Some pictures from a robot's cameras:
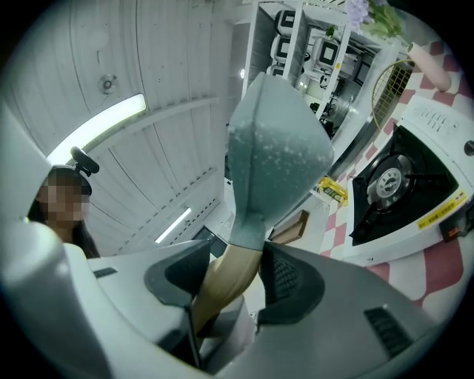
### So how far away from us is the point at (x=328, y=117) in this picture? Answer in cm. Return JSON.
{"answer_cm": 346}

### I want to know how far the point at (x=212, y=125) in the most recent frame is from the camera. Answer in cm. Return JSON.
{"answer_cm": 219}

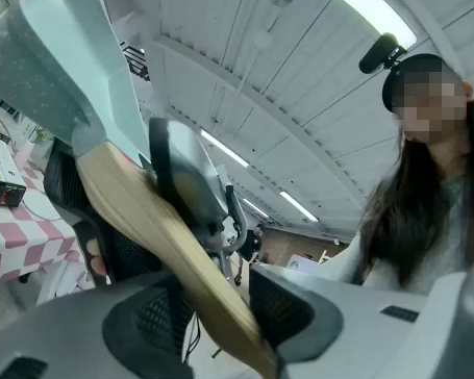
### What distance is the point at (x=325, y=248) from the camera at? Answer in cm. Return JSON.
{"answer_cm": 389}

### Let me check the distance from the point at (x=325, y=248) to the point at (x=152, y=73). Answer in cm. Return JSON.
{"answer_cm": 572}

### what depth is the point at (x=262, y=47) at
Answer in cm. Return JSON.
{"answer_cm": 134}

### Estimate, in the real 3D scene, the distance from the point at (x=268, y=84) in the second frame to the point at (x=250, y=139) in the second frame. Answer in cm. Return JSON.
{"answer_cm": 128}

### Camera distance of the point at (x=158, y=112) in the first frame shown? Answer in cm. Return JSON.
{"answer_cm": 112}

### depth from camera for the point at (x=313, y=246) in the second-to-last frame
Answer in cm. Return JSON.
{"answer_cm": 141}

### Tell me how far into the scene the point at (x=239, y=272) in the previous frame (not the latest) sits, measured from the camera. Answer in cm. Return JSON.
{"answer_cm": 7}

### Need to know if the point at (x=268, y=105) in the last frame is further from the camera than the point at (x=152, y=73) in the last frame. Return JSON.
{"answer": false}

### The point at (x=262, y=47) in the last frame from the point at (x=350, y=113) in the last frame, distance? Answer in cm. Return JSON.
{"answer_cm": 119}

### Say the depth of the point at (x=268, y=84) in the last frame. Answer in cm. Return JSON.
{"answer_cm": 175}

